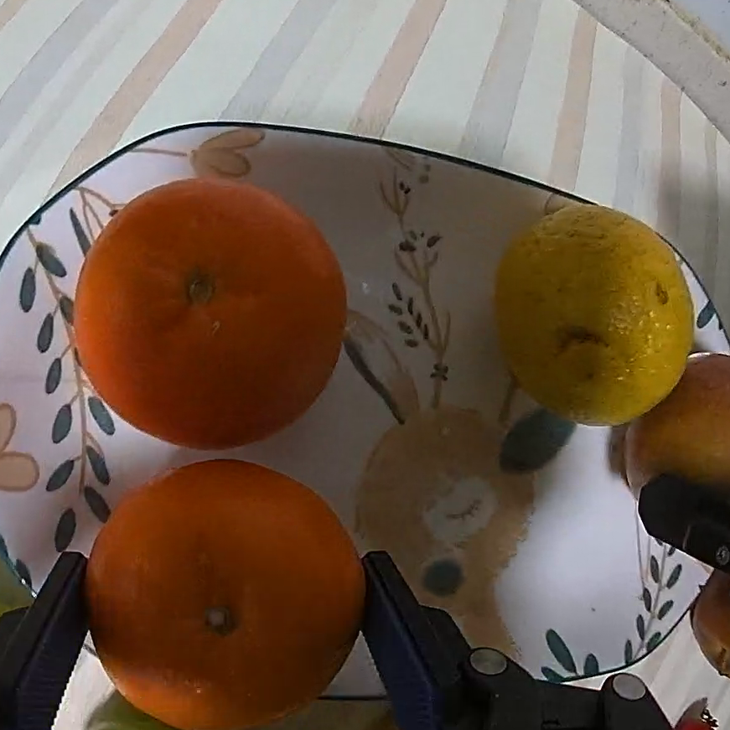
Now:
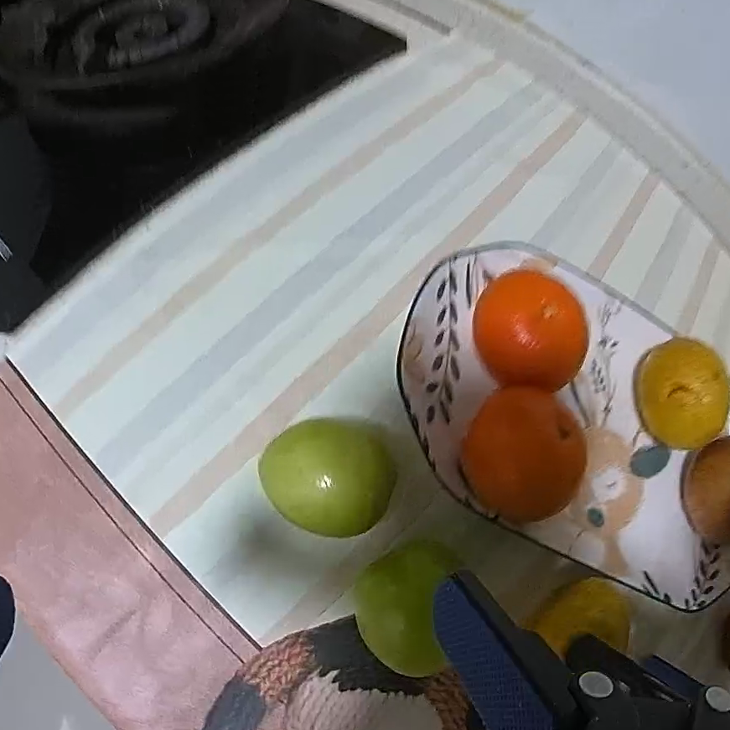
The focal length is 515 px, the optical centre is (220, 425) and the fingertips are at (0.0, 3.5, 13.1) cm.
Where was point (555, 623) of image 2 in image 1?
out of view
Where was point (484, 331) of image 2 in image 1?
[96, 364]
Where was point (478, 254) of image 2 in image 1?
[85, 186]
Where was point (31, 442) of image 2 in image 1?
out of view
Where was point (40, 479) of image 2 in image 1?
out of view
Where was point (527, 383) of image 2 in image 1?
[213, 442]
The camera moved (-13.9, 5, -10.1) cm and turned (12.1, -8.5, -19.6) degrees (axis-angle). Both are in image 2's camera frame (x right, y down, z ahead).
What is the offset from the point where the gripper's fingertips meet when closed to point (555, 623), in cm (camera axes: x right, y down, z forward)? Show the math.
Match in image 1: out of view, so can't triangulate
Depth by eye ≈ 18.6 cm
Right of the camera ≈ 15.3 cm
Down from the camera ≈ 9.1 cm
From the fingertips = (right, down, depth) - fingertips = (15.3, 9.1, 18.6) - (0.0, 3.5, 13.1) = (15.3, 5.6, 5.5) cm
Would closing now pinch that exact spot? no
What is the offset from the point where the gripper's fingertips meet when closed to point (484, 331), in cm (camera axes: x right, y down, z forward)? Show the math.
Match in image 1: (96, 364)
Lens distortion: too large to triangulate
Depth by eye ≈ 22.3 cm
Right of the camera ≈ 12.7 cm
Down from the camera ≈ -4.5 cm
From the fingertips = (right, down, depth) - fingertips = (12.7, -4.5, 22.3) - (0.0, 3.5, 13.1) = (12.7, -8.0, 9.2) cm
Would closing now pinch that exact spot? no
